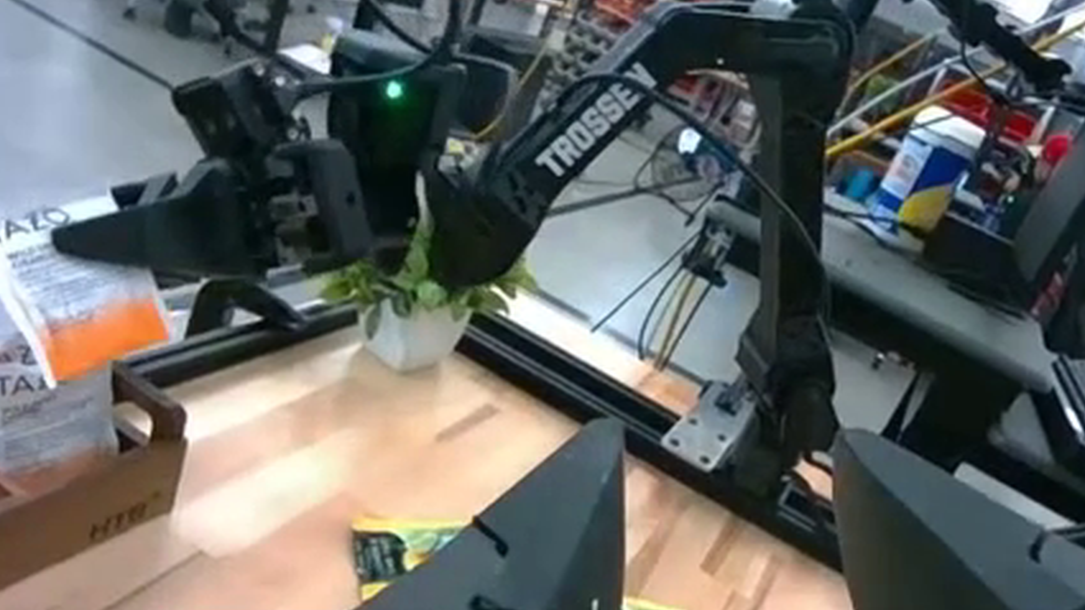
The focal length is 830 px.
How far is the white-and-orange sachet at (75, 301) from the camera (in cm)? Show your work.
Physical size ≈ 7.5 cm
Edges: (30, 209), (105, 363)
Apparent size = sqrt((105 - 30)^2 + (363 - 209)^2) = 171 px
Depth = focal length * physical size / apparent size = 830 * 7.5 / 171 = 36.4 cm
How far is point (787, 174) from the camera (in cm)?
58.3
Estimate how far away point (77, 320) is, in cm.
37.4
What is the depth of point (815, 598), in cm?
64.7
